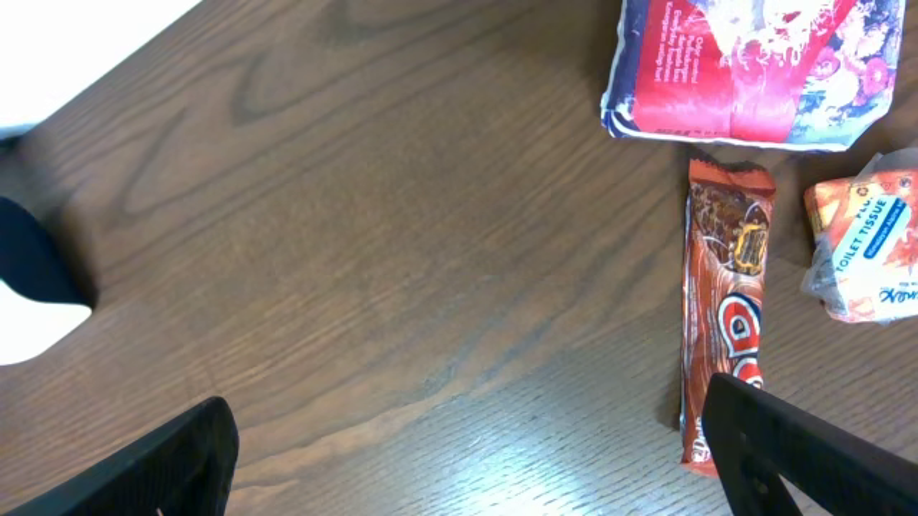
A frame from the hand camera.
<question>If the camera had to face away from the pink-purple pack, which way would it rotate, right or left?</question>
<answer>Left</answer>
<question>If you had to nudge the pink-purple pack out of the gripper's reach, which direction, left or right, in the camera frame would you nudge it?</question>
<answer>Right</answer>
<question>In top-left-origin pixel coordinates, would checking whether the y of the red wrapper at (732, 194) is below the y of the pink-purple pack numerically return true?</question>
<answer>No</answer>
